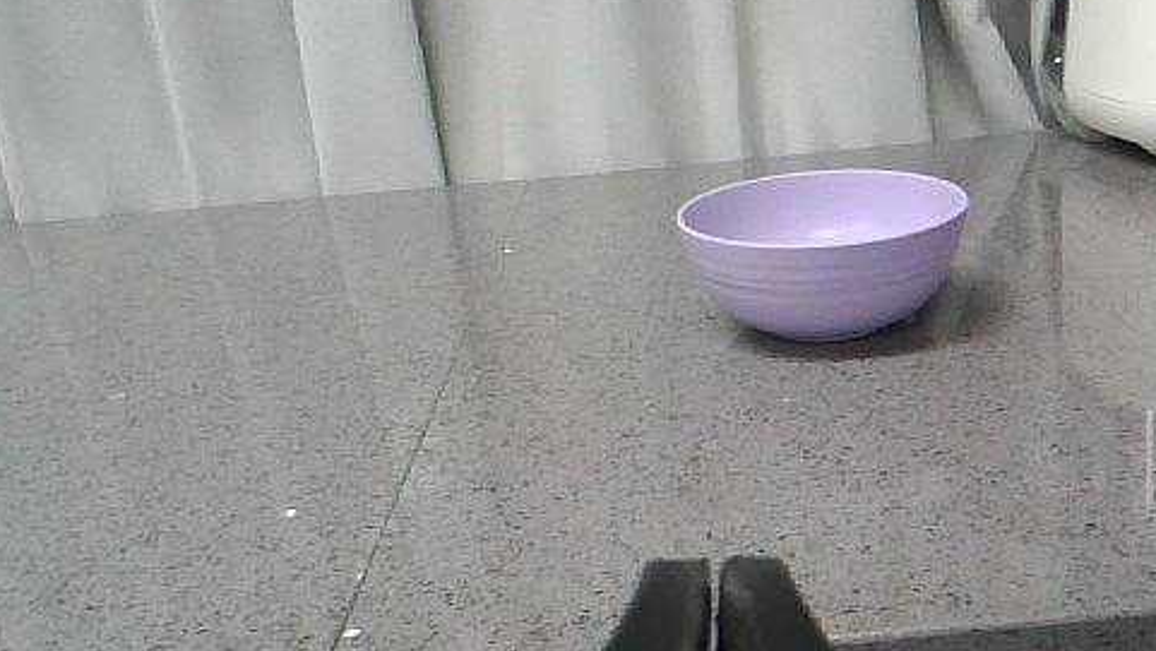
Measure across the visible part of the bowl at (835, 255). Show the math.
Physical size ≈ 11.5 cm
Endpoints: (690, 255), (952, 255)
Size in the image = 952 - 690 = 262 px
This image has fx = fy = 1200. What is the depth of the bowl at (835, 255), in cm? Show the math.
Depth = focal length × physical size / size in the image = 1200 × 11.5 / 262 = 52.7 cm
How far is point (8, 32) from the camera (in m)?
0.881
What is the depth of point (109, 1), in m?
0.894
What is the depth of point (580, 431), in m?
0.489
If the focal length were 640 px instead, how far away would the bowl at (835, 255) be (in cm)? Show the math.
Depth = focal length × physical size / size in the image = 640 × 11.5 / 262 = 28.1 cm
